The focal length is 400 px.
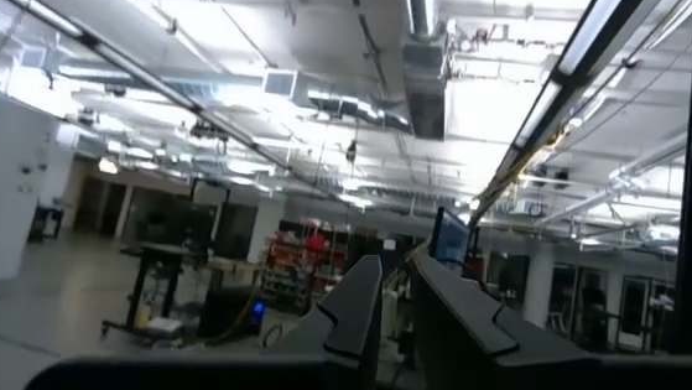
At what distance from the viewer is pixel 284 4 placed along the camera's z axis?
124.22 inches

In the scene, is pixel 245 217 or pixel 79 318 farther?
pixel 245 217

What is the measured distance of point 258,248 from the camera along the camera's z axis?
5592mm

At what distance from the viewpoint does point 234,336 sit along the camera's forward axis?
4.600 m

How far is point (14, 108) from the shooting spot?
5.173m

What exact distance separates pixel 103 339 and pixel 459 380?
4.625 meters

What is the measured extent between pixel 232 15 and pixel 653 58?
334.4 cm

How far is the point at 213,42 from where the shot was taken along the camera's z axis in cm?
393.0

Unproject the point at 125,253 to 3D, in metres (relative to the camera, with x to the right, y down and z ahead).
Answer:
(-2.349, 0.623, 4.338)

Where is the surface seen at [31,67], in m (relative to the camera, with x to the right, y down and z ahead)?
(-3.742, -1.518, 4.896)

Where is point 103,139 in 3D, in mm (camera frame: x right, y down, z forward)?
(-3434, -788, 5786)

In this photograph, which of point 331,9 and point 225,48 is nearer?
point 331,9

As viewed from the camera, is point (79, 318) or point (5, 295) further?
point (5, 295)

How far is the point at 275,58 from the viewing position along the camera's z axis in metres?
3.982

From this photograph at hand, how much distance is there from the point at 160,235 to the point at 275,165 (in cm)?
174.3

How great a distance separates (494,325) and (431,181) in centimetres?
561.0

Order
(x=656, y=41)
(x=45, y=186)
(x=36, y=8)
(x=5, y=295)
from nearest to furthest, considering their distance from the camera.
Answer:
(x=656, y=41)
(x=36, y=8)
(x=5, y=295)
(x=45, y=186)

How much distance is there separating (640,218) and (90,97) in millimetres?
7484

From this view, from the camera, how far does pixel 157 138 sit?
577.9cm

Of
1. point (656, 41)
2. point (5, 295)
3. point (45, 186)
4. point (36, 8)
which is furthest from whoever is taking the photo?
point (45, 186)

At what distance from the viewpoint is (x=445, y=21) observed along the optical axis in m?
2.831

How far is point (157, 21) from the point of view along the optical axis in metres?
3.739

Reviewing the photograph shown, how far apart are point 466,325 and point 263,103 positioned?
4483 mm
